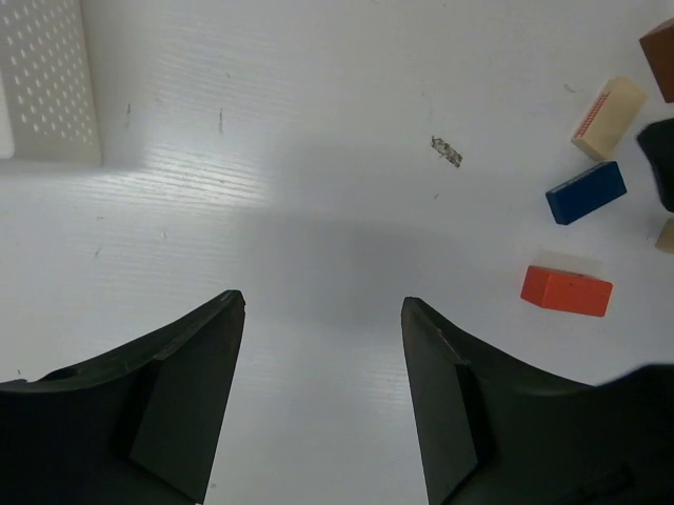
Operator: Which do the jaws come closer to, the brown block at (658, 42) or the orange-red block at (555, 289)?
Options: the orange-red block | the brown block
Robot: the orange-red block
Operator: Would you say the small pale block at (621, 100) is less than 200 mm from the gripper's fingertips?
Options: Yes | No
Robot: No
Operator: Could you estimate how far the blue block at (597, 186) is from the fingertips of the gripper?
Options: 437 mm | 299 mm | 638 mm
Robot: 299 mm
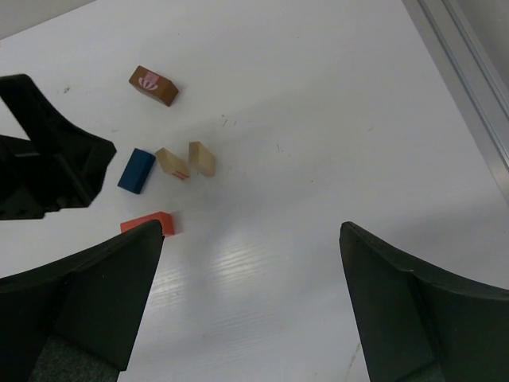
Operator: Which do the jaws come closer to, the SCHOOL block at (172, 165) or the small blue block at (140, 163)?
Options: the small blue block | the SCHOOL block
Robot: the SCHOOL block
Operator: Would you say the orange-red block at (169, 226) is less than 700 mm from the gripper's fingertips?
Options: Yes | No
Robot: Yes
